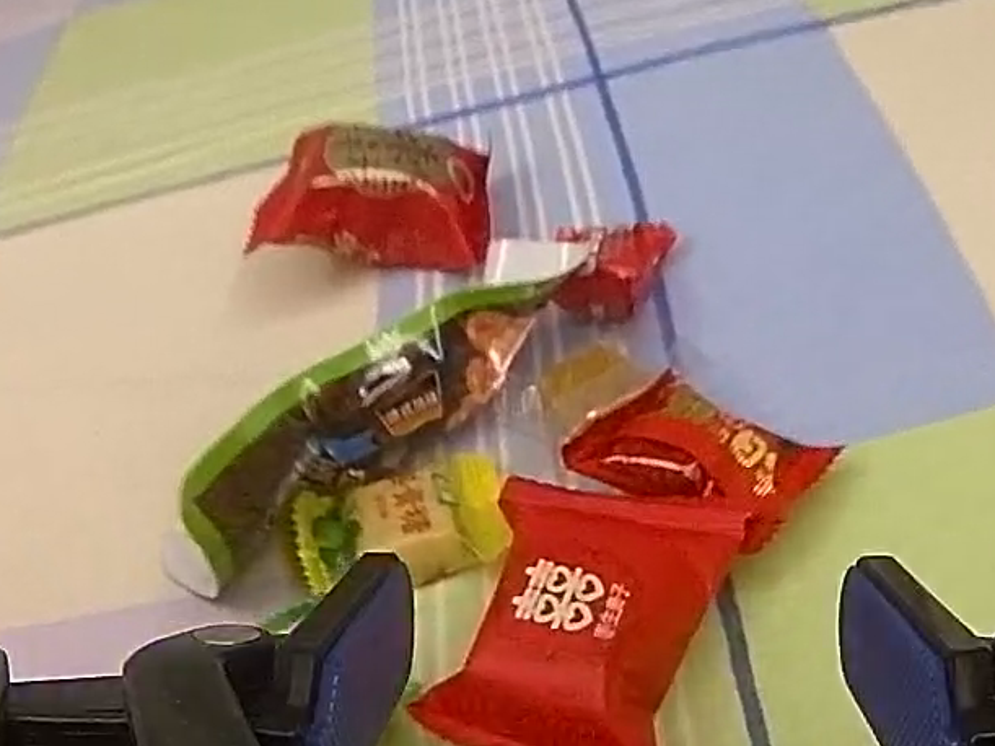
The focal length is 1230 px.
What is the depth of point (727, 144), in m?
0.35
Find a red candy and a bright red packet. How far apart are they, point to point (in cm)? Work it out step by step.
Red candy: pixel (668, 445), depth: about 24.2 cm
Bright red packet: pixel (604, 592), depth: about 20.9 cm
Gap in the image plane: about 2.5 cm
Depth gap = 24.2 - 20.9 = 3.3 cm
Straight-line distance = sqrt(gap in the image plane^2 + depth gap^2) = sqrt(2.5^2 + 3.3^2) = 4.1 cm
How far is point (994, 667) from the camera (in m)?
0.09
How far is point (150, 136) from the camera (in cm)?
41.5
